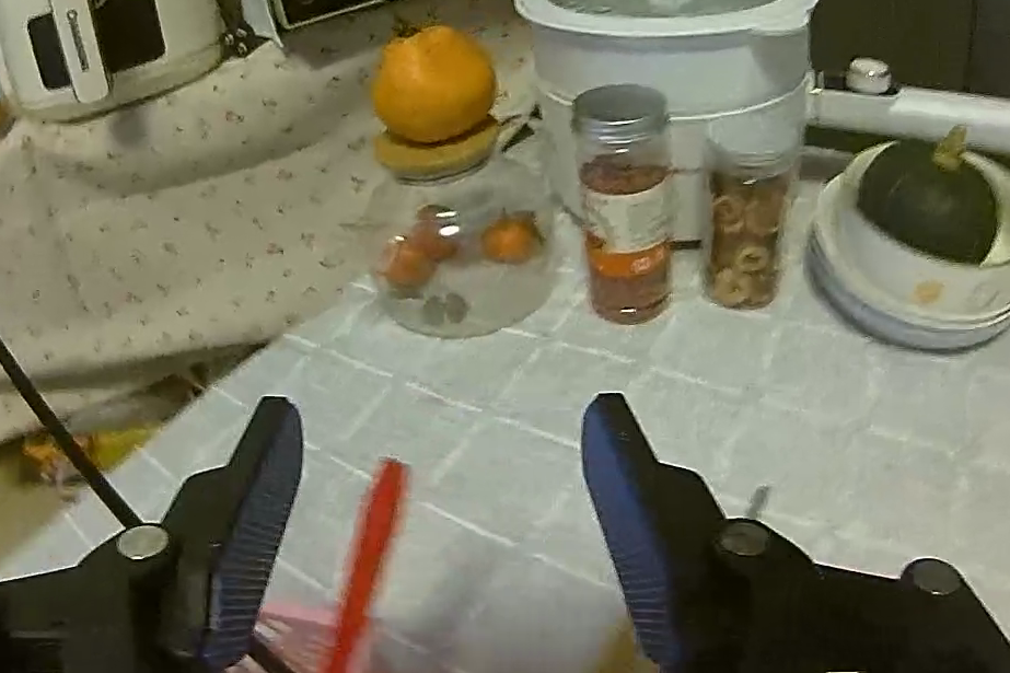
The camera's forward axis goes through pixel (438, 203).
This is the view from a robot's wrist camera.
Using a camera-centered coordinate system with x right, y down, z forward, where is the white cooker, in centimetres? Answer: 16.2, -12.7, 37.6
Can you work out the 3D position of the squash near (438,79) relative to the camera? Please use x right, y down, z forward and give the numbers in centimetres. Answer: -0.4, -9.5, 39.6
